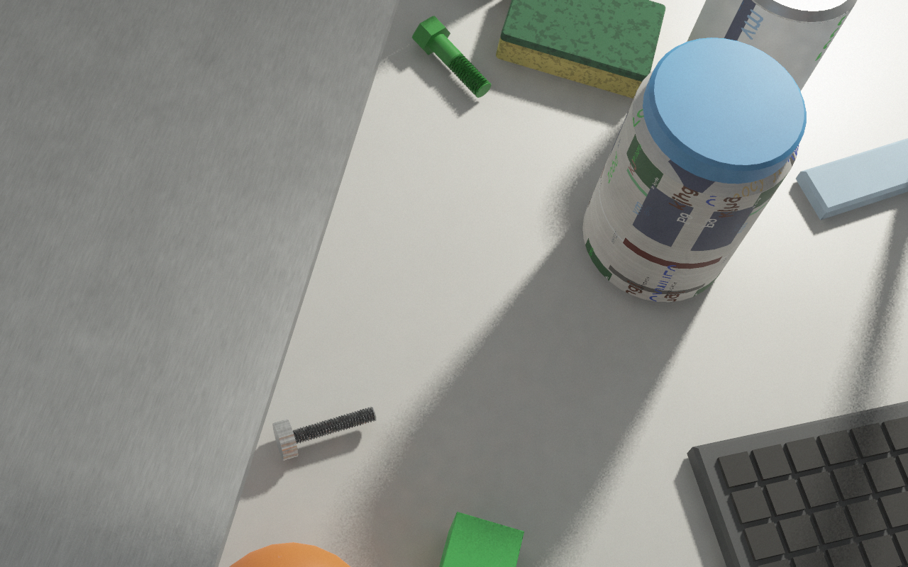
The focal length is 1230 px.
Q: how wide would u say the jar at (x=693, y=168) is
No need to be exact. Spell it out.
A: eighty millimetres
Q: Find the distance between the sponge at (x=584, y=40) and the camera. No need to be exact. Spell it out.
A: seven hundred twenty-nine millimetres
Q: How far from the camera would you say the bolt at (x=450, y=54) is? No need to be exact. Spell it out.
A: seven hundred twenty-four millimetres
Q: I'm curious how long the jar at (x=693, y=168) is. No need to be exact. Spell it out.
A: one hundred fifty millimetres
